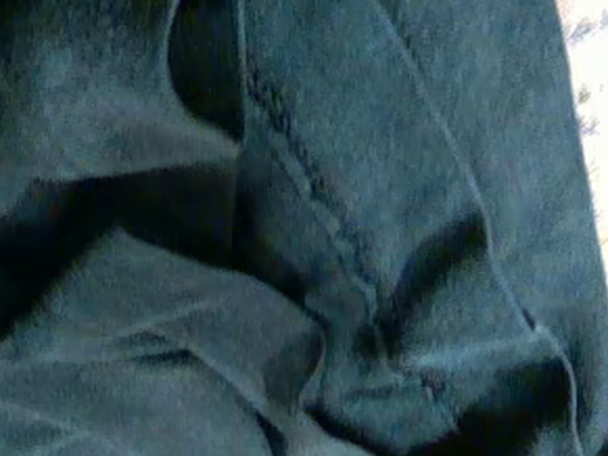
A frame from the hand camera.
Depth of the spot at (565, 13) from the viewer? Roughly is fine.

Estimated at 0.11 m.

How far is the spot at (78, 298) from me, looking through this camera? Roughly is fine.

That's 0.11 m.

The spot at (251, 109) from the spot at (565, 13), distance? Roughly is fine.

Somewhere around 0.05 m.

